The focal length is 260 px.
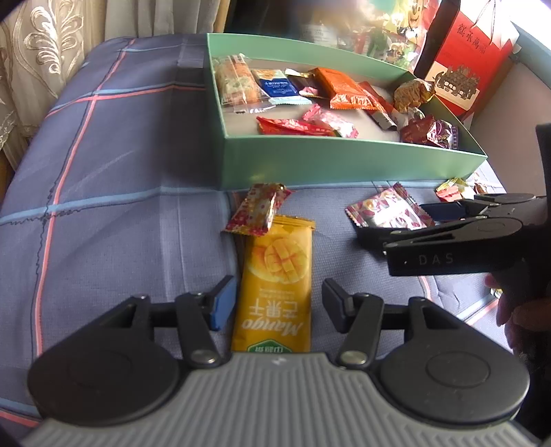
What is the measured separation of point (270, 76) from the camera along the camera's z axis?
29.6 centimetres

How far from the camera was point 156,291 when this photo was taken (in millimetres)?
147

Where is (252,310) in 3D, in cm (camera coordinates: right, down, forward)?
(-1.5, 5.4, 14.8)

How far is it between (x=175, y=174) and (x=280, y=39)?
258 millimetres

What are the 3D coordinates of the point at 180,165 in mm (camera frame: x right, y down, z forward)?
(-83, -47, 204)

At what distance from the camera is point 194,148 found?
217 mm

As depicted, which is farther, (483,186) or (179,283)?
(483,186)

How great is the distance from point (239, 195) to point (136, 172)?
9.1cm

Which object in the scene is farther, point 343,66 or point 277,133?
point 343,66

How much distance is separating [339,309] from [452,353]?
0.181ft

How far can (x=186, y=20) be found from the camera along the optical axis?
0.362m

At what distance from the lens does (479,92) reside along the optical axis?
0.749m

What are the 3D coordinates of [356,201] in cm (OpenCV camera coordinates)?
(7.4, -1.8, 23.1)

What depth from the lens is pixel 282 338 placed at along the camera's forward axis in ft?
0.462

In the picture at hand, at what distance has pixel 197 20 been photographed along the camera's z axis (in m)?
0.373

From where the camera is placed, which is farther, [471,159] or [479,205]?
[471,159]

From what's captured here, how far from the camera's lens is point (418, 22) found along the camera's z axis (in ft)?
1.231

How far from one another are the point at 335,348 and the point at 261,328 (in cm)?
5.5

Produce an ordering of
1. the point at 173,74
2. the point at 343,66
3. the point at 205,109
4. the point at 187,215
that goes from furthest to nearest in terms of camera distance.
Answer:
1. the point at 343,66
2. the point at 173,74
3. the point at 205,109
4. the point at 187,215

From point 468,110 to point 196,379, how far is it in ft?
4.240

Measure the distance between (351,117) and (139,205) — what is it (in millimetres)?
272

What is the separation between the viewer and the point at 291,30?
386 millimetres

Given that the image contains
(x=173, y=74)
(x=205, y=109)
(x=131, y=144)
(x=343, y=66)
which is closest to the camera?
(x=131, y=144)
